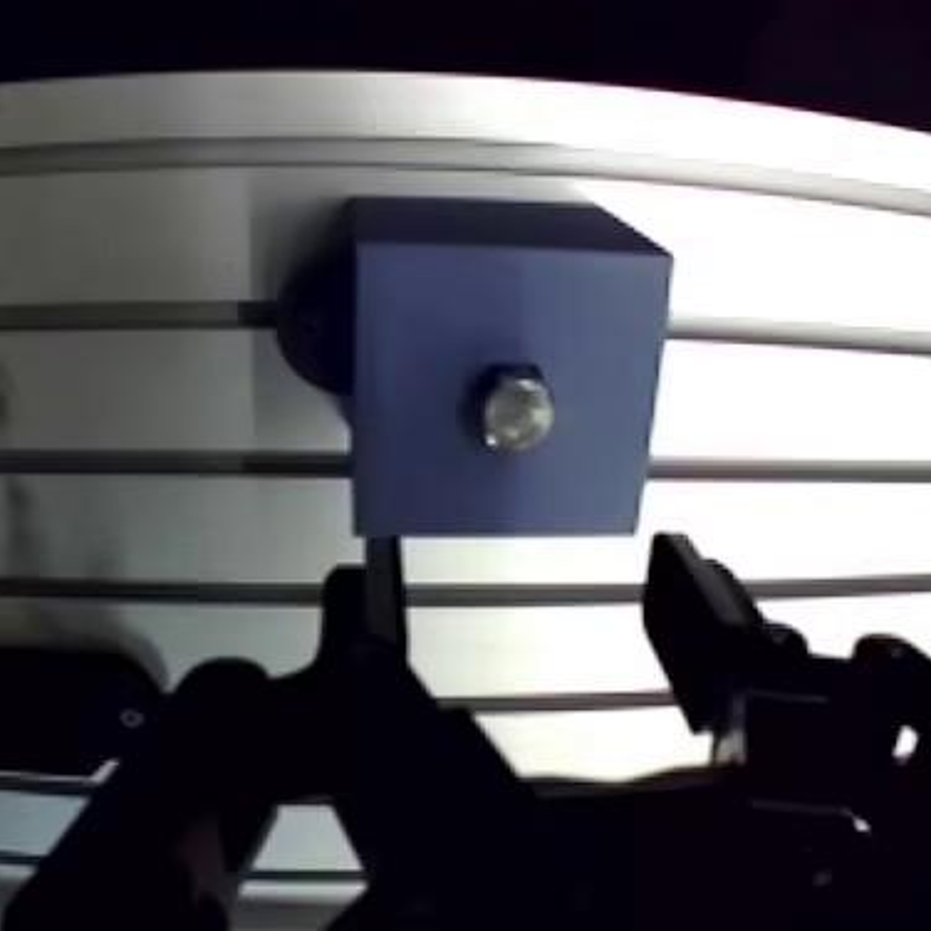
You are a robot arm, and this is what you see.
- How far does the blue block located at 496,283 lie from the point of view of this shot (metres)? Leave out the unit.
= 0.212
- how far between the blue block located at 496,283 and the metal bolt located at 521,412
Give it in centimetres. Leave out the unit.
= 3.0
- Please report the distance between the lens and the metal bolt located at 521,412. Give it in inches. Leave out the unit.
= 8.6
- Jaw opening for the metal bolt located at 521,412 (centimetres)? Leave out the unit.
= 1.7
